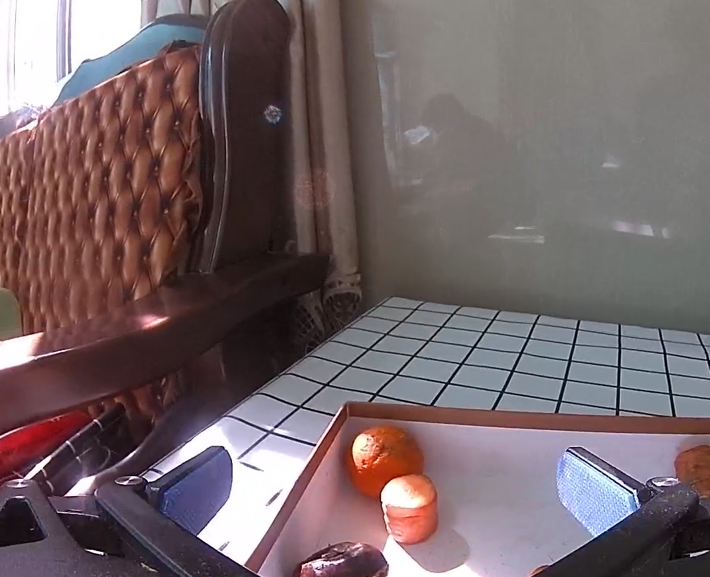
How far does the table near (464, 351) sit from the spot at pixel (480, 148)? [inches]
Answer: 10.1
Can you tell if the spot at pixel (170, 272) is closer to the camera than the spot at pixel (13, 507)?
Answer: nope
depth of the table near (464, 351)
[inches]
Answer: 18.3
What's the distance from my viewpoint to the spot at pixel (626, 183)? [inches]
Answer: 19.3
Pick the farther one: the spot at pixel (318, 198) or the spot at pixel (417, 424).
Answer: spot at pixel (318, 198)
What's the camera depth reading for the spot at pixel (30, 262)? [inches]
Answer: 28.4
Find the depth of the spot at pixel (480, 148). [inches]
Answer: 22.3
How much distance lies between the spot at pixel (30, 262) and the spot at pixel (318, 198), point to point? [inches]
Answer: 20.5
